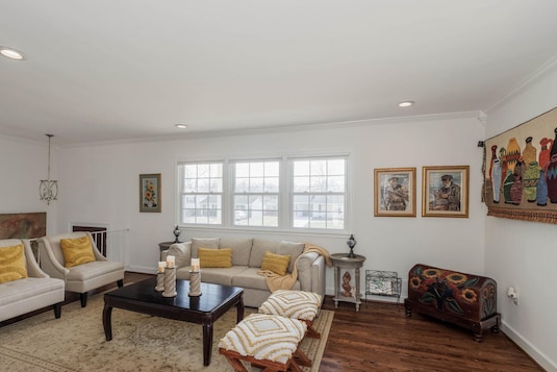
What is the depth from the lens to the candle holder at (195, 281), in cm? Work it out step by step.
Edges: (195, 271), (194, 297)
True size across the line of sight: about 26.6 cm
Size in pixels = sqrt((195 - 194)^2 + (297 - 271)^2) = 26 px
Focal length: about 290 px
Depth = focal length * true size / size in pixels = 290 * 26.6 / 26 = 296.7 cm
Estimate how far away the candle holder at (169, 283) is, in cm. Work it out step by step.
Edges: (168, 266), (169, 297)
True size across the line of sight: about 31.2 cm
Size in pixels = sqrt((169 - 168)^2 + (297 - 266)^2) = 31 px
Depth = focal length * true size / size in pixels = 290 * 31.2 / 31 = 291.9 cm
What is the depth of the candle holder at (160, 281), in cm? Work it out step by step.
Edges: (161, 268), (160, 292)
True size across the line of sight: about 25.4 cm
Size in pixels = sqrt((161 - 160)^2 + (292 - 268)^2) = 24 px
Depth = focal length * true size / size in pixels = 290 * 25.4 / 24 = 306.9 cm
